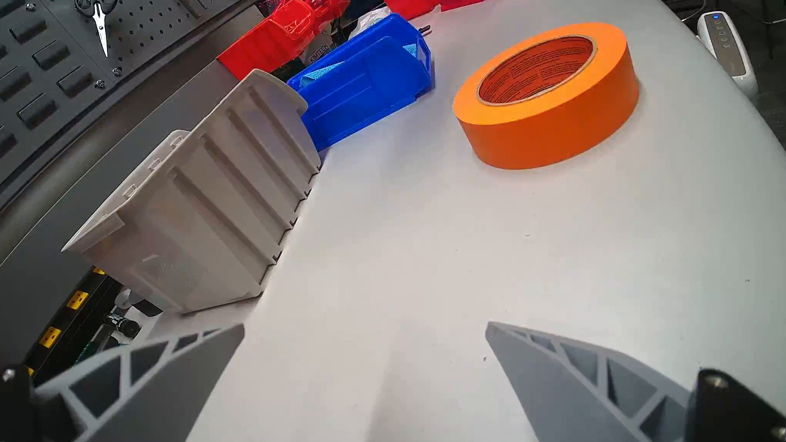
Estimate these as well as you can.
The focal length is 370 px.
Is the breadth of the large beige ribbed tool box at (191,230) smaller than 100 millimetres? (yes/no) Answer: No.
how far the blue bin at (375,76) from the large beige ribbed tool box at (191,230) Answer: 25.0 centimetres.
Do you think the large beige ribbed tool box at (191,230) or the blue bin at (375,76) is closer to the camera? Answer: The large beige ribbed tool box.
